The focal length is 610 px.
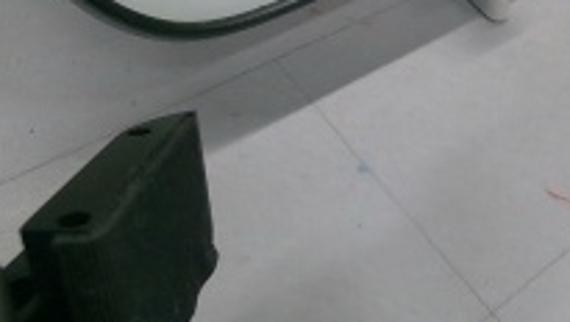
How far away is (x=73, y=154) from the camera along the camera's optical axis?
160mm

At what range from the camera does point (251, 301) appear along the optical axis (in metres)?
0.139

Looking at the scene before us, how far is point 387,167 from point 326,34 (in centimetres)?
4.9

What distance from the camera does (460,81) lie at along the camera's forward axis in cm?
17.8

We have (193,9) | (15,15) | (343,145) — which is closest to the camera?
(193,9)

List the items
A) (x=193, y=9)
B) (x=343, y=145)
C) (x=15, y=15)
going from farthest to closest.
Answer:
1. (x=15, y=15)
2. (x=343, y=145)
3. (x=193, y=9)

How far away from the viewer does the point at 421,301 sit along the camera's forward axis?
0.459ft

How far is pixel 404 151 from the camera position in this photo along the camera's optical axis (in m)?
0.163

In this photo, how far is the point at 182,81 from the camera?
0.569 ft

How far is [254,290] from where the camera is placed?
0.462ft

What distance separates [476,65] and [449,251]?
6.5 cm

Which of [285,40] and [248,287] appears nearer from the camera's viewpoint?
[248,287]

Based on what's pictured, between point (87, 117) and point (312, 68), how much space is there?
61 mm

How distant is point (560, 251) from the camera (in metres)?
0.148

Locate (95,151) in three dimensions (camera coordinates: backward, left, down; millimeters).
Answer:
(-160, 45, -2)

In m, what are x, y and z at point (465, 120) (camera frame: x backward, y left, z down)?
(-0.170, -0.052, -0.012)

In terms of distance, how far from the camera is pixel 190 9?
14.0 cm

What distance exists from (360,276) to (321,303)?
0.012m

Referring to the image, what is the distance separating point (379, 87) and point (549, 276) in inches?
2.81

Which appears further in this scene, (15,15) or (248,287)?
(15,15)

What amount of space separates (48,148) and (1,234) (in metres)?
0.024

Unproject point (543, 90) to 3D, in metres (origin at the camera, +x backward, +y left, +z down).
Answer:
(-0.178, -0.080, -0.022)
